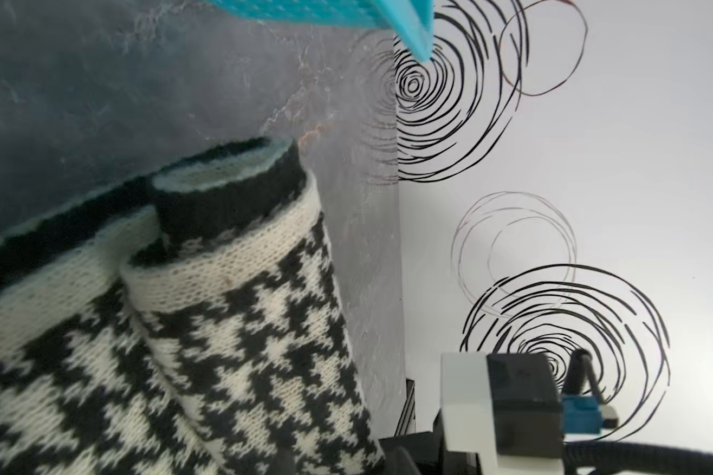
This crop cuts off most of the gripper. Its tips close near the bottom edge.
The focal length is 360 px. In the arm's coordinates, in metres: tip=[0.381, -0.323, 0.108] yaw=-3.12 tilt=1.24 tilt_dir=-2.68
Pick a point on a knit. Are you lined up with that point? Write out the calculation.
Knit: at (69, 395)
Spot straight below the gripper: (110, 409)
Gap right in the image ≈ -0.013 m
Gap up in the image ≈ 0.009 m
Image right, in the arm's axes = (cos(yaw), sin(yaw)) = (cos(-3.12), sin(-3.12)) = (-1.000, -0.022)
Image up, in the arm's axes = (-sin(yaw), cos(yaw)) = (0.022, -1.000)
Move = gap right × image right + gap up × image up = -0.013 × (-1.000, -0.022) + 0.009 × (0.022, -1.000) = (0.013, -0.009) m
New position = tip + move = (0.381, -0.323) + (0.013, -0.009) = (0.394, -0.332) m
Length of the move = √(0.013² + (-0.009)²) = 0.016 m
Lined up (within 0.02 m)? 0.016 < 0.02, so yes
